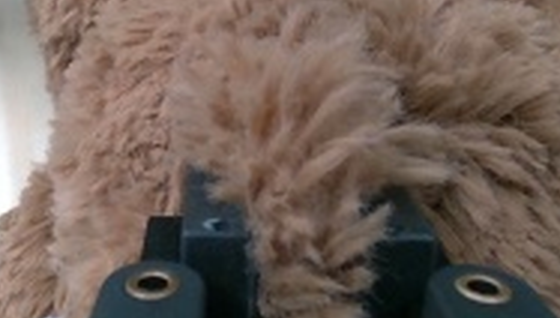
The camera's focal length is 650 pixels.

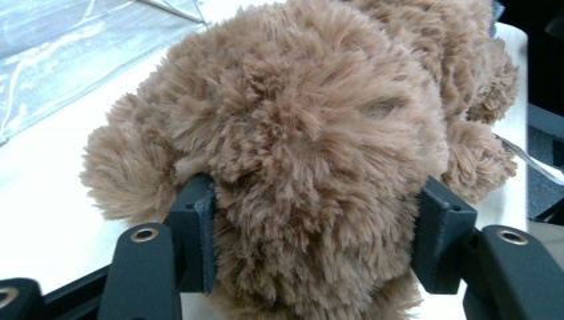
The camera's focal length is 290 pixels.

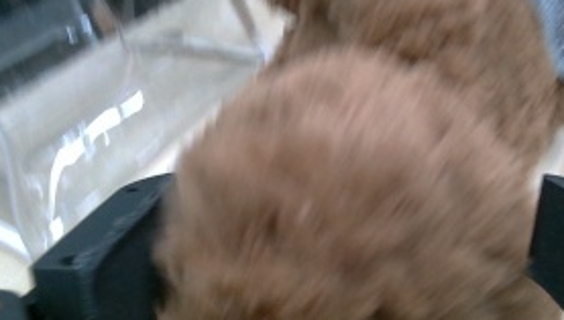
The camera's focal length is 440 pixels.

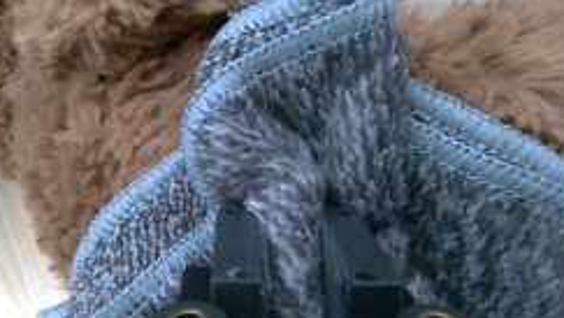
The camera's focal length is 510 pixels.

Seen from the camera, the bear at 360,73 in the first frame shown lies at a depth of 9.3cm.
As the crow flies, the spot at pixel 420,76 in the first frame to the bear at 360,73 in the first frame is 1.7cm.
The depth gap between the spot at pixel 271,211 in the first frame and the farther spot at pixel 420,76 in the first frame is 2.3cm.
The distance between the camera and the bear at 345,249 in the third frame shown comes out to 7.8cm.
